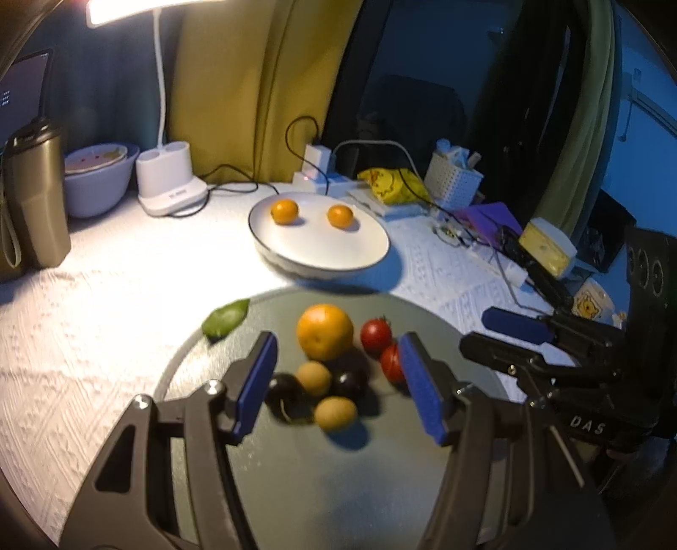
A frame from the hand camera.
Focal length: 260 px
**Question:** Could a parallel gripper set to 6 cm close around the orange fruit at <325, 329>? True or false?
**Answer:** true

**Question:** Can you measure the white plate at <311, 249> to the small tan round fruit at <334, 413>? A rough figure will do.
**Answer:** 20 cm

